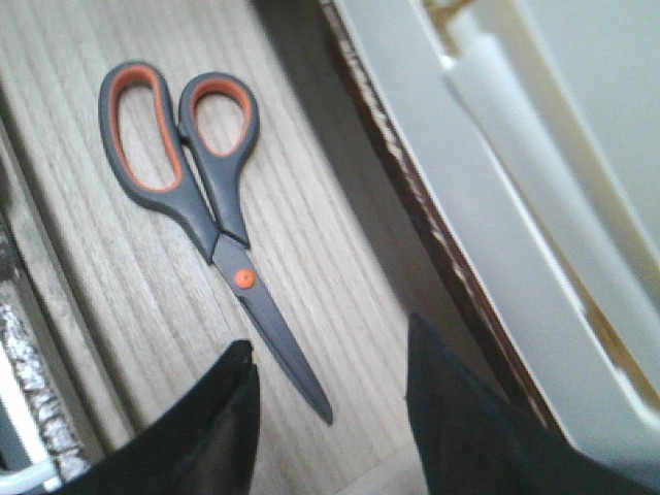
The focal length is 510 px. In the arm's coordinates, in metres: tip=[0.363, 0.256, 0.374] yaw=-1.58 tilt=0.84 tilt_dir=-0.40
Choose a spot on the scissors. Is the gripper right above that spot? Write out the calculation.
Scissors: pixel (221, 241)
Spot straight below the gripper: (226, 415)
Gap right in the picture: about -0.011 m
Gap up in the picture: about 0.078 m
Picture right, in the arm's axes = (cos(yaw), sin(yaw)) = (cos(-1.58), sin(-1.58)) = (-0.009, -1.000)
Picture up, in the arm's axes = (-sin(yaw), cos(yaw)) = (1.000, -0.009)
Move = gap right * picture right + gap up * picture up = -0.011 * (-0.009, -1.000) + 0.078 * (1.000, -0.009) = (0.078, 0.010) m
New position = tip + move = (0.363, 0.256) + (0.078, 0.010) = (0.441, 0.266) m
Distance to move = sqrt(0.078^2 + 0.010^2) = 0.079 m
Lined up (within 0.02 m)? 0.079 >= 0.02, so no
